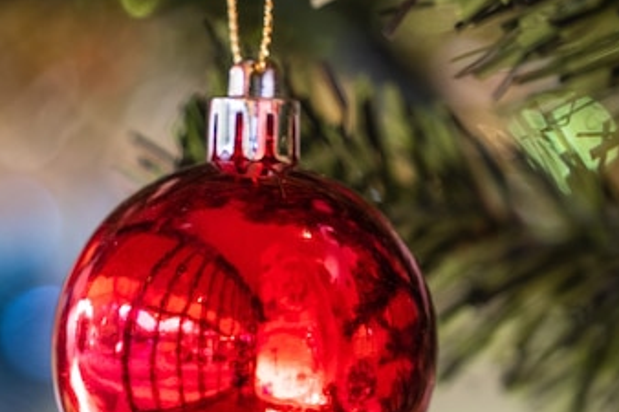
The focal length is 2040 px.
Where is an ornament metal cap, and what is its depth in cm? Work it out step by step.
Position in the image: (253, 119)
Endpoints: (242, 61), (262, 160)
Size in the image = sqrt((262 - 242)^2 + (160 - 61)^2) = 101 px
Real size ≈ 1.6 cm
Distance from the camera = focal length * real size / size in the image = 2040 * 1.6 / 101 = 32.3 cm
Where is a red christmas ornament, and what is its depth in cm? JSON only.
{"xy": [244, 337], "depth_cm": 31.0}
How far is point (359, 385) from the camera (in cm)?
31.6
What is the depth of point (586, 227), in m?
0.41
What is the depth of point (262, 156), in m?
0.33
